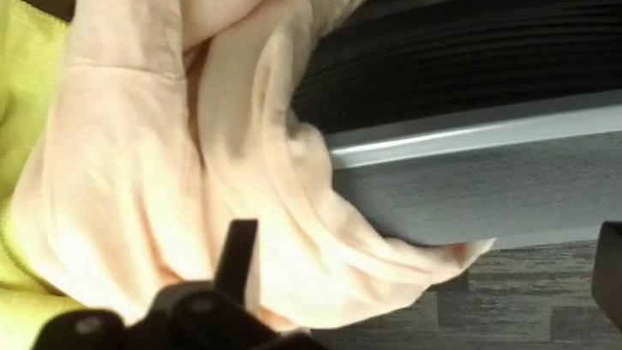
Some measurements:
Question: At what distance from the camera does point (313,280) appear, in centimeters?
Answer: 23.8 centimeters or so.

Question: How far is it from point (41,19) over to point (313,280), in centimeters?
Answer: Estimated: 19.5 centimeters.

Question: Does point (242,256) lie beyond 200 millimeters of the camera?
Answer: No.

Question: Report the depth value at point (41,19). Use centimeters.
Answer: That's 31.4 centimeters.

